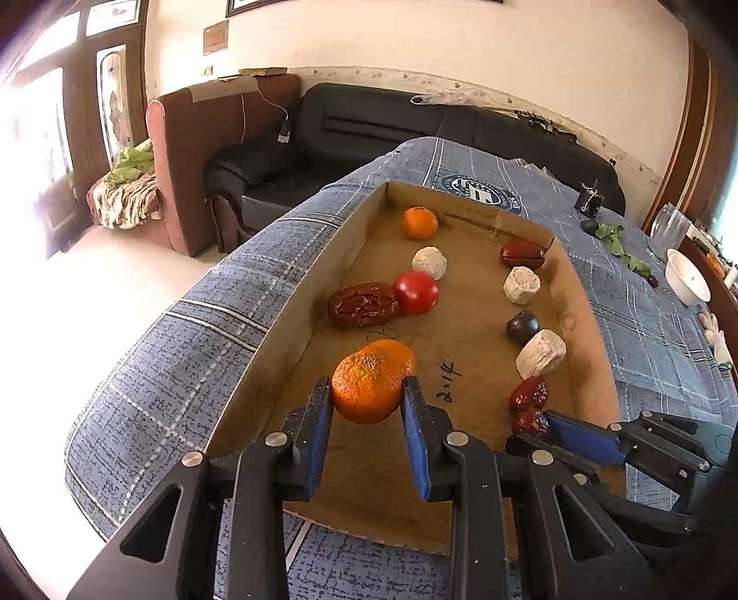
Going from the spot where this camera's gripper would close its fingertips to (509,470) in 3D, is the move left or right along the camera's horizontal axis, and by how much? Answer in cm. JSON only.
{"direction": "right", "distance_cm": 4.2}

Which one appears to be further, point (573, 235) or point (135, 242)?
point (135, 242)

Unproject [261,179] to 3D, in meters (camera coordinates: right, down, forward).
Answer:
(-0.481, -0.595, 1.130)

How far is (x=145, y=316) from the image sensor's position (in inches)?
41.79

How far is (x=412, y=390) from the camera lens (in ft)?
0.349

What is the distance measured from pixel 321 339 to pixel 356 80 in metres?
1.756

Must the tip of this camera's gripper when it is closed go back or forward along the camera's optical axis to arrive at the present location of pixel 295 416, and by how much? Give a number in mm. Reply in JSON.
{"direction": "back", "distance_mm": 39}

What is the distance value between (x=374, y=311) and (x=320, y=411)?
0.088 metres

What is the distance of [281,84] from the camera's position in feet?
3.902

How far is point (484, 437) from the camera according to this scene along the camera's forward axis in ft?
0.451

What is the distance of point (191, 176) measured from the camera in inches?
41.48

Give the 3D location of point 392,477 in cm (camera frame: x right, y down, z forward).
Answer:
(1.2, 8.1, 12.1)

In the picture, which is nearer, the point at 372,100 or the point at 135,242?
the point at 372,100

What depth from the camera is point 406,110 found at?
3.711ft

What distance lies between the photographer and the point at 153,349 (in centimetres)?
14.6

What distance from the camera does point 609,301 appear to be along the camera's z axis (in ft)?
0.832

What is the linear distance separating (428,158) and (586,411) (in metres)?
0.493

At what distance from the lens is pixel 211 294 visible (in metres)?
0.184

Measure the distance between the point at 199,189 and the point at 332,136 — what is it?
0.741m

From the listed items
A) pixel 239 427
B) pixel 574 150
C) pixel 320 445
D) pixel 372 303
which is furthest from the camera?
pixel 574 150

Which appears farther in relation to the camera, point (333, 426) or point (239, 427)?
point (333, 426)

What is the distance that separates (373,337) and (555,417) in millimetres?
119

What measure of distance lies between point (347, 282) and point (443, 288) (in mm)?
76

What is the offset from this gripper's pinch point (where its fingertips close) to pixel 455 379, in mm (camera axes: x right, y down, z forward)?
(54, 7, 32)

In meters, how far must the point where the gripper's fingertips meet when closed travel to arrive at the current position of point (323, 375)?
0.037

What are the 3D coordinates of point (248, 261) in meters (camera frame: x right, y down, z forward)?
(-0.095, -0.040, 0.212)

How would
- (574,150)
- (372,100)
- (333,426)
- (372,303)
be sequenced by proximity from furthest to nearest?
(372,100) > (574,150) > (372,303) > (333,426)
